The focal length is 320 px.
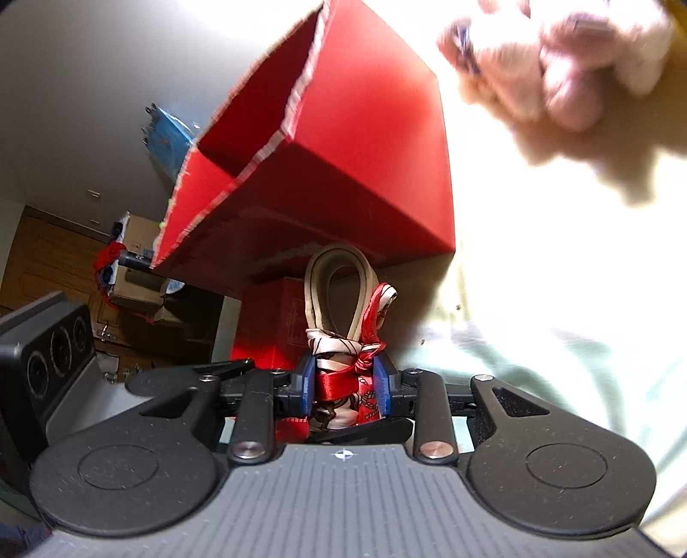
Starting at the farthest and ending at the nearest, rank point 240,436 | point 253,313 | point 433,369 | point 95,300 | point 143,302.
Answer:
point 95,300, point 143,302, point 253,313, point 433,369, point 240,436

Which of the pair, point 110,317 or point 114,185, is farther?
point 110,317

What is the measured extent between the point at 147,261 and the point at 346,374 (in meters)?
1.195

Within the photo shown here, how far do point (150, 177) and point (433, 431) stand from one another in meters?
1.553

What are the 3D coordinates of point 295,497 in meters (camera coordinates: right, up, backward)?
(-0.008, -0.036, -0.044)

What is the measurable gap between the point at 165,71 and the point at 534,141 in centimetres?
93.0

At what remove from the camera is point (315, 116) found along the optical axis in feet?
0.493

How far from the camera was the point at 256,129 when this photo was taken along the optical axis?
1.187ft

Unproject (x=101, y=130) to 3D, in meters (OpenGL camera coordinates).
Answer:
(-0.953, 0.577, -0.878)

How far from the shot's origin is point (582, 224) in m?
0.138

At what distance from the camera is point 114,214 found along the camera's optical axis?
1.653 m

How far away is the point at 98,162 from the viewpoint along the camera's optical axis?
108.4 cm

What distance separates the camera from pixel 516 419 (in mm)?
62

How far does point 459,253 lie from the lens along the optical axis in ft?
0.641

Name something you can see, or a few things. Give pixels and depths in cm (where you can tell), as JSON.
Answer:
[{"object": "pink plush", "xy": [567, 64]}, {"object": "scarf", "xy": [339, 386], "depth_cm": 12.2}, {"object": "large box", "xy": [343, 150], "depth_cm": 15.8}]

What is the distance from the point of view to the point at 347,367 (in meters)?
0.128

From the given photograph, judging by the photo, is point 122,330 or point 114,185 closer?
point 114,185

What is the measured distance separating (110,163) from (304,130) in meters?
1.491
